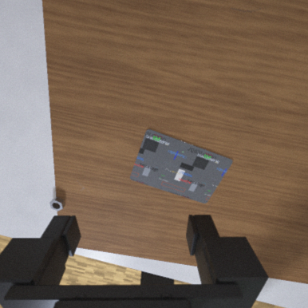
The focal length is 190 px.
Only counting the approach direction, the card is forward of the fingertip plane by 7.2 cm.
The nut sits 12.5 cm from the gripper's fingertips.
To be in line with the card, the fingertips should slide 4.0 cm to the right.
